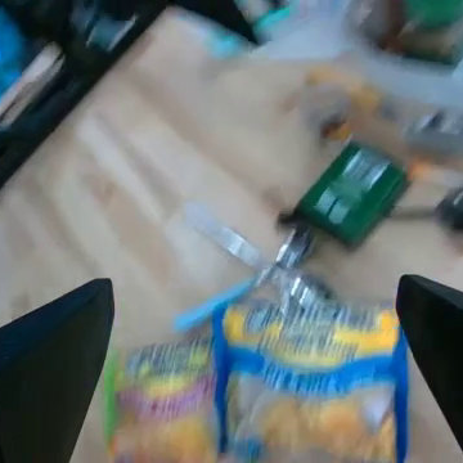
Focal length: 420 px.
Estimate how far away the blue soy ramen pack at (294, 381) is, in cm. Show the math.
Real size ≈ 13.4 cm
Opposite edges: (216, 381), (407, 381)
Size in pixels = 407 - 216 = 191 px
Depth = focal length × real size / size in pixels = 420 × 13.4 / 191 = 29.5 cm
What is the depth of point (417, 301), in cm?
10.8
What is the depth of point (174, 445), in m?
0.307
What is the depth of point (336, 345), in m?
0.297
